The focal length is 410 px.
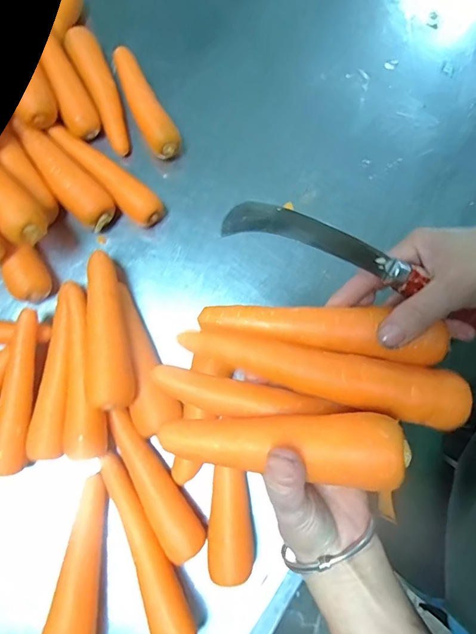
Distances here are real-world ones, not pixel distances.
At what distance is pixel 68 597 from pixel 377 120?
62.9cm

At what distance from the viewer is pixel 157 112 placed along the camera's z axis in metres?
0.48

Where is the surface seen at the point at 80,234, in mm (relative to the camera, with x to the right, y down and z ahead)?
(-185, -97, 478)

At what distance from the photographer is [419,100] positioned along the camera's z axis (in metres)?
0.53

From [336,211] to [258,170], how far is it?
0.11m

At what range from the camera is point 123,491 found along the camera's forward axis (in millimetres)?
403

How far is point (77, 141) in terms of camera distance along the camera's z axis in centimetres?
48.2

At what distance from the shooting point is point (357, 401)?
25.0cm

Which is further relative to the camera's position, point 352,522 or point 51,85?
point 51,85

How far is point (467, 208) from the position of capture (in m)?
0.50

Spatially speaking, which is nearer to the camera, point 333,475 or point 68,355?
point 333,475

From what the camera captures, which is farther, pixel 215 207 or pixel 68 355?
pixel 215 207

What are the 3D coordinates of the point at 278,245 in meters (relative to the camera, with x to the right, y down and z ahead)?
(0.048, -0.086, 0.488)

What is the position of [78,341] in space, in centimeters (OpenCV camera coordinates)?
(-16.0, 2.5, 40.7)

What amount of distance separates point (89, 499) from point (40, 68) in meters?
0.47

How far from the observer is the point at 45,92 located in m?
0.46

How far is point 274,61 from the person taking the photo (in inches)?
21.39

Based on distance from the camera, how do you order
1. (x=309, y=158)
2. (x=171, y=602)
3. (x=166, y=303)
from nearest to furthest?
(x=171, y=602), (x=166, y=303), (x=309, y=158)

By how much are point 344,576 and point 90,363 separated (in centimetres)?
27.5

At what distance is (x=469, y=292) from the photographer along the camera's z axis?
23.4 centimetres

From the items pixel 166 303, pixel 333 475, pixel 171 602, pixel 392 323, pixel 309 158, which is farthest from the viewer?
pixel 309 158

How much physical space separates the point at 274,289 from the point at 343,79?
313 mm

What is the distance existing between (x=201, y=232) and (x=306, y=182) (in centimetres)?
14.6
